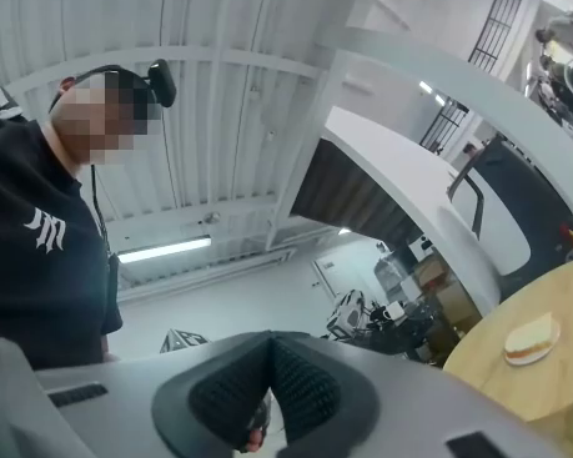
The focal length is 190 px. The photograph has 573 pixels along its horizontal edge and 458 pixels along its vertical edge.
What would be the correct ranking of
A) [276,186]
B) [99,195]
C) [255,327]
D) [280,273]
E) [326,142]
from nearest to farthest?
[99,195], [326,142], [276,186], [255,327], [280,273]

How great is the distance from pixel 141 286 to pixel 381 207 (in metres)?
4.026

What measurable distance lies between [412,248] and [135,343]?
419.7cm

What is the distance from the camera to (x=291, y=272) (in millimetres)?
3831

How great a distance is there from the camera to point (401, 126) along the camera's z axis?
5271mm

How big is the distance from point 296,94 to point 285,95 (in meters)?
0.130

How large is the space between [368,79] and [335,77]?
4300 millimetres

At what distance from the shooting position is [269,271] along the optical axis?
3.723 m

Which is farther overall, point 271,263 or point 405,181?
point 271,263

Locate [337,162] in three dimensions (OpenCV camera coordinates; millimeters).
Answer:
(662, -851, 2361)

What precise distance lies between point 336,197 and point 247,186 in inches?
50.91

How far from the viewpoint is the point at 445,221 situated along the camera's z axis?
4.206 ft

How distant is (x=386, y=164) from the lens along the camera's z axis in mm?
1630

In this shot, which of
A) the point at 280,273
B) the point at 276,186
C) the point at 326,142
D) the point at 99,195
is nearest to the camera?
the point at 99,195

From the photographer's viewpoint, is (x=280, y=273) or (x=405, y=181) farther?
(x=280, y=273)

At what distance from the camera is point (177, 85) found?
1.155 metres

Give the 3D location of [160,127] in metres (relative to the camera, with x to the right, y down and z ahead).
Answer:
(-1.061, -0.891, 1.328)

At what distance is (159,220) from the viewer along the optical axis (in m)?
1.942

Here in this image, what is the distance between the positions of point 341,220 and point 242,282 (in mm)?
2106

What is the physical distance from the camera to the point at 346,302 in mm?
1308

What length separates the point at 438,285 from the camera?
1461mm

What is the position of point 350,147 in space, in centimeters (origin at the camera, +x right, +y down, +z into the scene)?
(59.0, -74.7, 165.5)

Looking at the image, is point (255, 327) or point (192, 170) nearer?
point (192, 170)
